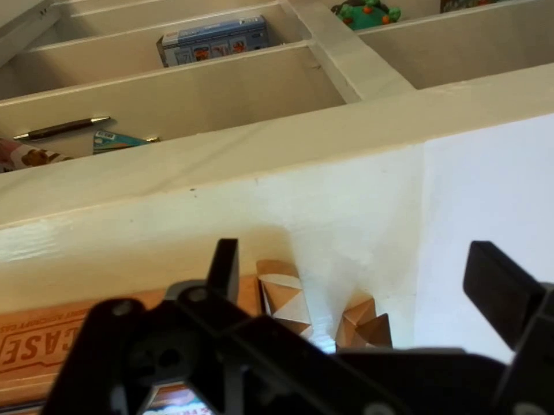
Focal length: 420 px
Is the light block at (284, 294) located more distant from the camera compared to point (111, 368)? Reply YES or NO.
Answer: YES
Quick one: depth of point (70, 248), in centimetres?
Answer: That's 23.8 cm.
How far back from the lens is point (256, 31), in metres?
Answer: Approximately 0.752 m.
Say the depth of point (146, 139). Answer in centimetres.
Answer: 61.9 cm.
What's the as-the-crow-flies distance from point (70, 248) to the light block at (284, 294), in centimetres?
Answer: That's roughly 12.6 cm.
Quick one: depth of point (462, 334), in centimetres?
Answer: I'd say 34.4 cm.
